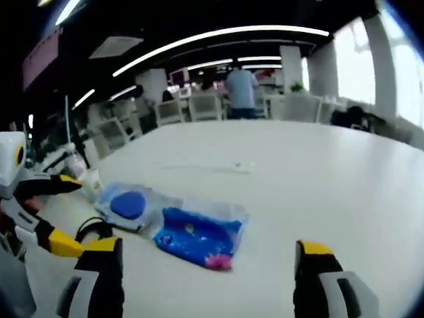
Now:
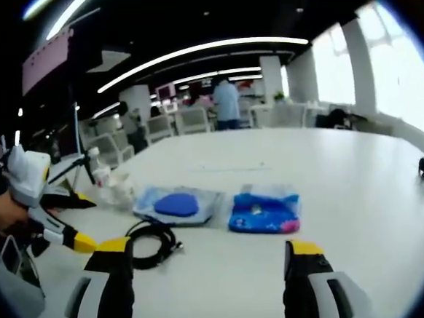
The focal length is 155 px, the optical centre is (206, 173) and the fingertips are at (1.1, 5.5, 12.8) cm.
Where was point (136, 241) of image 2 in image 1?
[86, 236]
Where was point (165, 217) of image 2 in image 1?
[113, 216]
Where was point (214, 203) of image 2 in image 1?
[156, 209]
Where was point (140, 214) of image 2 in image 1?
[98, 209]
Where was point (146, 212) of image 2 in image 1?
[102, 208]
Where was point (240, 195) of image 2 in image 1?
[169, 209]
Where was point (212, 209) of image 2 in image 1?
[152, 216]
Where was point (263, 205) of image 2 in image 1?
[198, 225]
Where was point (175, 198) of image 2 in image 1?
[127, 197]
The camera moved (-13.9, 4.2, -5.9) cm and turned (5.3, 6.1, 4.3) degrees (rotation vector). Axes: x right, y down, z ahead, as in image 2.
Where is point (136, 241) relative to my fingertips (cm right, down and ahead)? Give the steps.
Match in image 1: (86, 236)
Lens distortion: too large to triangulate
Depth: about 26.5 cm
Right of the camera: about -13.9 cm
Down from the camera: about 13.7 cm
From the fingertips = (right, down, depth) - fingertips = (-13.9, 13.7, 26.5) - (1.1, 5.5, 12.8) = (-15.0, 8.2, 13.7) cm
Between the fingers? no
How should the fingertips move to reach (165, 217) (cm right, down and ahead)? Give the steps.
Match in image 1: (113, 216)
Lens distortion: too large to triangulate
Depth: about 31.6 cm
Right of the camera: about -8.9 cm
Down from the camera: about 9.6 cm
From the fingertips = (right, down, depth) - fingertips = (-8.9, 9.6, 31.6) - (1.1, 5.5, 12.8) = (-10.0, 4.1, 18.8) cm
Between the fingers? no
